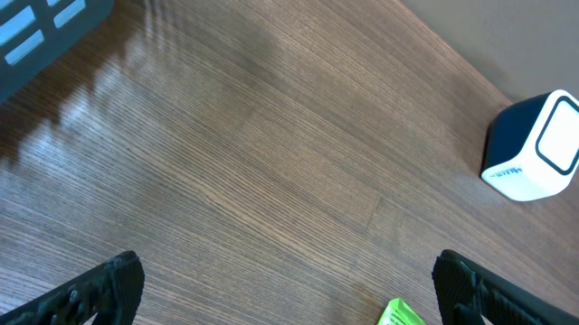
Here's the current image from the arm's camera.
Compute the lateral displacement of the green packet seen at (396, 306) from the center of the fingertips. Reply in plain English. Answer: In the left-right direction, the green packet seen at (396, 306) is displaced from the claw by 0.100 meters to the right.
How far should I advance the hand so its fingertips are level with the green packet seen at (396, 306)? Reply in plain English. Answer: The gripper's remaining advance to be level with the green packet seen at (396, 306) is 0.115 meters.
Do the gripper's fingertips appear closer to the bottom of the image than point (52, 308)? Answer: No.
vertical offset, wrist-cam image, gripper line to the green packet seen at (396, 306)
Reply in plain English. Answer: In gripper coordinates, the vertical delta from the gripper's pointing axis to the green packet seen at (396, 306) is 0.168 meters down.
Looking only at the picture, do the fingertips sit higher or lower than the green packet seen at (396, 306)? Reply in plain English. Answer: In the picture, the fingertips appear higher than the green packet seen at (396, 306).
